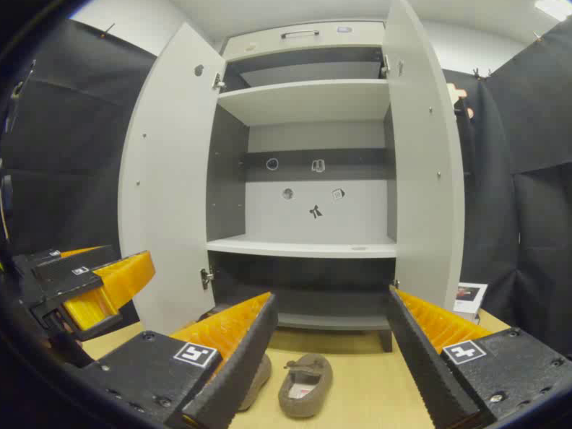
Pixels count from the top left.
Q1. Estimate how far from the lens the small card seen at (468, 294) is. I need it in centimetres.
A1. 55.1 centimetres

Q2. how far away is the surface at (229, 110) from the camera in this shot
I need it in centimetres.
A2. 66.7 centimetres

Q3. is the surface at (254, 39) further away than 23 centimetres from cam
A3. yes

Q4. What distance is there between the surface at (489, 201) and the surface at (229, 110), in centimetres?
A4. 121.6 centimetres

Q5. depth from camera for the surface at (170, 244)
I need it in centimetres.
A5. 43.5 centimetres

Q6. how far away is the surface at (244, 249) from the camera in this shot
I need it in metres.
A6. 0.523 metres

